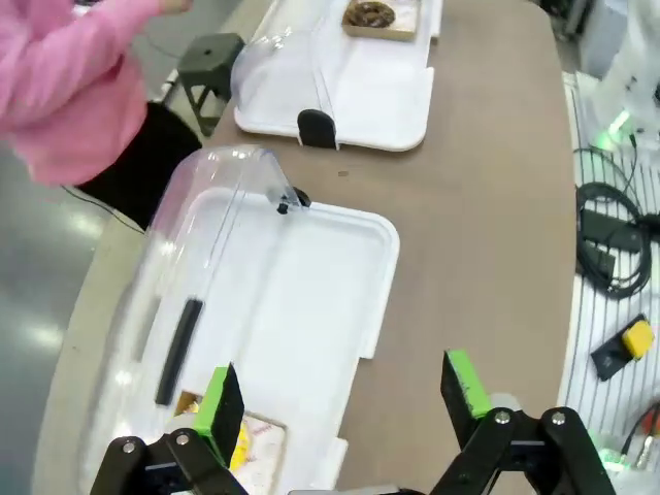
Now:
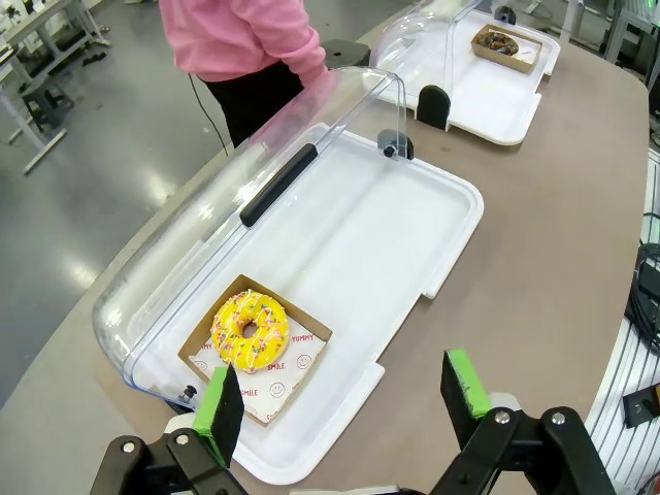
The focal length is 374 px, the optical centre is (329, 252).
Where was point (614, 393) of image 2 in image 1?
[580, 352]
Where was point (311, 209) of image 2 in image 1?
[225, 293]
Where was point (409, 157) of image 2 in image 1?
[306, 204]
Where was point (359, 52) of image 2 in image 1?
[229, 44]
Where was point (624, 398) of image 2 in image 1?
[592, 355]
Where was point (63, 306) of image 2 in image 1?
[42, 394]
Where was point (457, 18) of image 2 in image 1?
[316, 27]
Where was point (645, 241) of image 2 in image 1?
[580, 184]
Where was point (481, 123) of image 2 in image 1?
[373, 126]
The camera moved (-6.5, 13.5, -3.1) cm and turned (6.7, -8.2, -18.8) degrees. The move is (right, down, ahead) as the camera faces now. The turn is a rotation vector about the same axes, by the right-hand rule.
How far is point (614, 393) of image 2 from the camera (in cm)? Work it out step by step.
Match in image 1: (580, 352)
Lens distortion: too large to triangulate
Estimated depth ~ 46.9 cm
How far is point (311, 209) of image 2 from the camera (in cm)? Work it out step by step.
Match in image 1: (225, 293)
Lens distortion: small
With the camera's turn undone = (225, 293) rotated by (-6.7, 8.2, 18.8) degrees = (264, 308)
Parallax in y = 308 - 209 = 99 px
Pixels from centre = 308 - 252 = 56 px
Depth = (focal length * move down - pixels from centre * move ahead) / parallax = (374 * 13.5 - 56 * (-3.1)) / 99 = (5049 - (-173.6)) / 99 = 5222.6 / 99 = 52.8 cm
